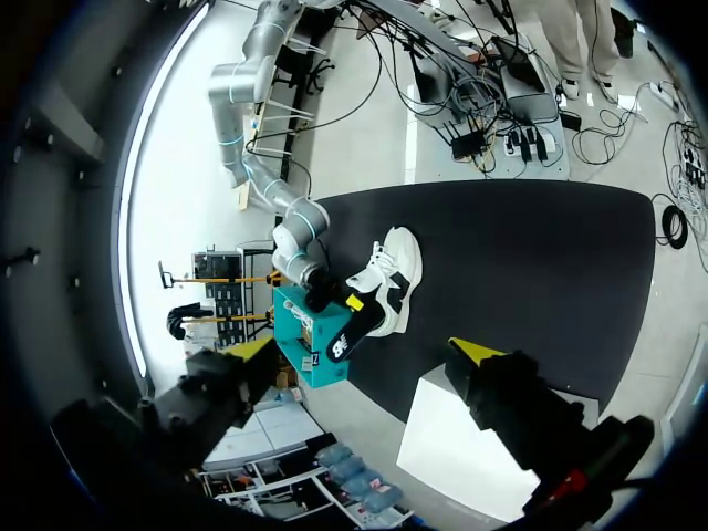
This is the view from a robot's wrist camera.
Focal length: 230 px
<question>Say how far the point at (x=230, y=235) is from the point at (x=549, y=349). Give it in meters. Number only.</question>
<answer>3.58</answer>
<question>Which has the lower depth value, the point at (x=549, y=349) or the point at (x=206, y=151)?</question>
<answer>point at (x=549, y=349)</answer>
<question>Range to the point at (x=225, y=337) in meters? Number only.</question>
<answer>2.68</answer>
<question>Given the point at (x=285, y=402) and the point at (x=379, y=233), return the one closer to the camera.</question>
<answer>point at (x=379, y=233)</answer>
